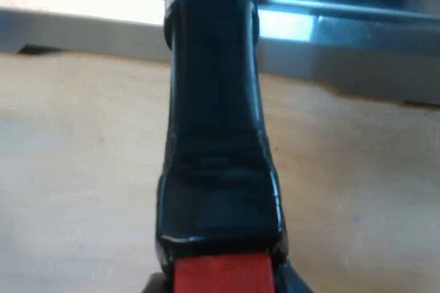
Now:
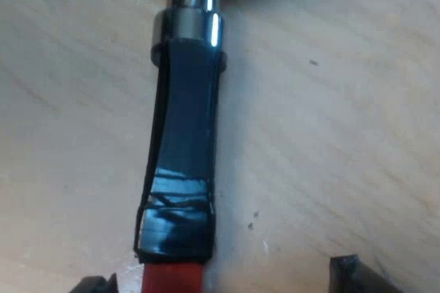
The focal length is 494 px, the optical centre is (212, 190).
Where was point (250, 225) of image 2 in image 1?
out of view
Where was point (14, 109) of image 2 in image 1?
out of view
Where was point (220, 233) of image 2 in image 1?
out of view
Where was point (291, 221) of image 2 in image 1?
out of view
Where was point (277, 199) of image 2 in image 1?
out of view
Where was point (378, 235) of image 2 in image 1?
out of view
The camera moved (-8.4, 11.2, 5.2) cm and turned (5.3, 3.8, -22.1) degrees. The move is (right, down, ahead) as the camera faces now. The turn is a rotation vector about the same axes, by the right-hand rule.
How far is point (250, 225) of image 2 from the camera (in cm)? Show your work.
In image 1: out of view, so can't triangulate
Estimated depth ≈ 18.7 cm
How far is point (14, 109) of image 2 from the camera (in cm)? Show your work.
In image 1: out of view, so can't triangulate
Estimated depth ≈ 18.7 cm
